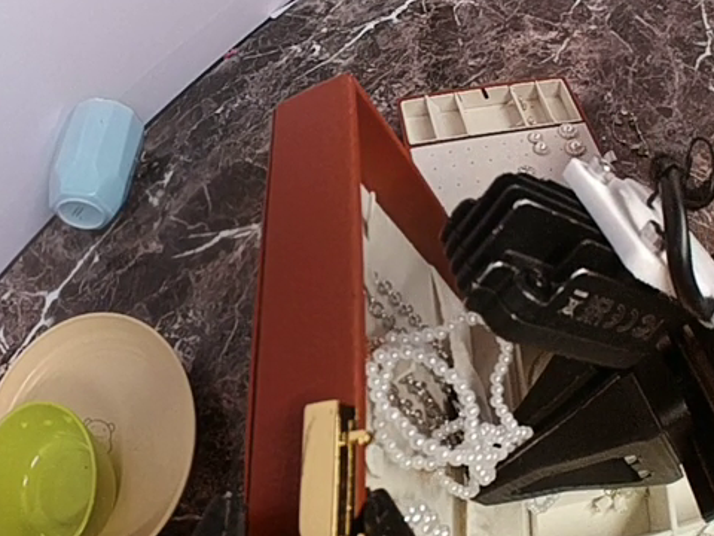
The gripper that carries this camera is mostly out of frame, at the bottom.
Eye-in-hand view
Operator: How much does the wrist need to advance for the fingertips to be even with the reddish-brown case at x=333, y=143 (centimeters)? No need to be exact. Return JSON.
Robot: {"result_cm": 7}
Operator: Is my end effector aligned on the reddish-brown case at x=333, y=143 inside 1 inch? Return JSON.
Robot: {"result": false}
